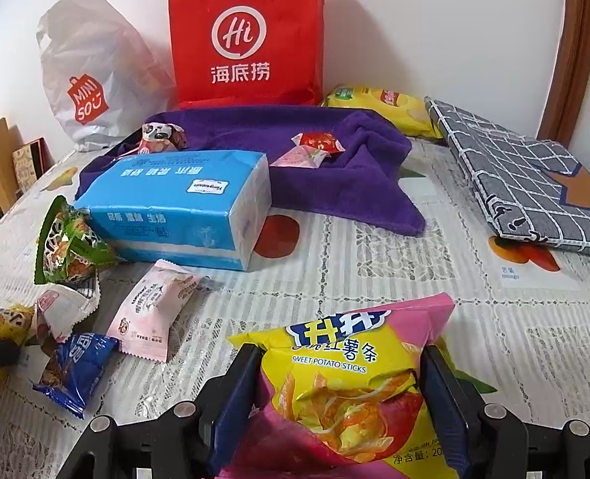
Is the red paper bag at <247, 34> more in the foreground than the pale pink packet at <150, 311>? nope
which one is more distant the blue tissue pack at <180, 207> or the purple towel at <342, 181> The purple towel is the farther one.
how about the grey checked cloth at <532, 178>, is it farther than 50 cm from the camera nope
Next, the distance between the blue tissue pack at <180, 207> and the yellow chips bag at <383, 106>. Best guess: 35.3 cm.
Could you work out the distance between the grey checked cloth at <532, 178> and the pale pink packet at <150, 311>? It comes to 43.2 cm.
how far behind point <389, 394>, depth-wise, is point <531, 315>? 8.2 cm, approximately.
